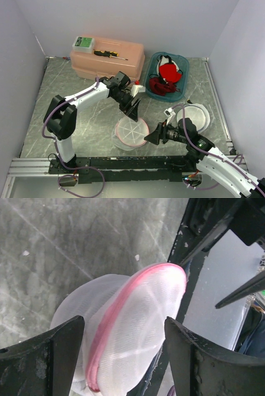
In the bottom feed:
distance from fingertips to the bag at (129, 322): 0.006 meters.
